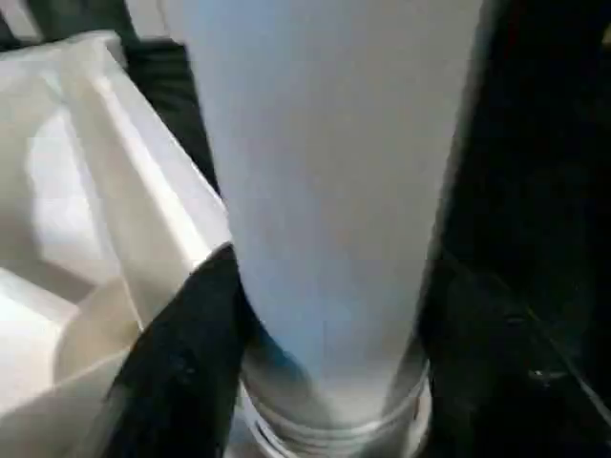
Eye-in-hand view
Depth to the point at (210, 362), please.
(A) 11.0 cm
(B) 6.0 cm
B

Depth reading at the point at (527, 391)?
(A) 5.4 cm
(B) 10.6 cm
A

please estimate depth for the point at (328, 173)
(A) 2.8 cm
(B) 1.6 cm
(C) 0.9 cm
(D) 4.9 cm
D

Depth reading at the point at (275, 302)?
(A) 4.0 cm
(B) 6.4 cm
B

The point at (328, 173) to the point at (210, 362), how far?
(A) 1.8 cm
(B) 0.5 cm
(C) 0.9 cm
(D) 3.5 cm
D

the depth at the point at (170, 318)?
(A) 2.9 cm
(B) 6.4 cm
(C) 30.9 cm
(D) 14.0 cm
B

I want to know how far the point at (503, 311) is from the camera.
(A) 6.3 cm
(B) 3.1 cm
(C) 13.0 cm
A

i need the depth for the point at (278, 310)
(A) 4.0 cm
(B) 6.4 cm
B

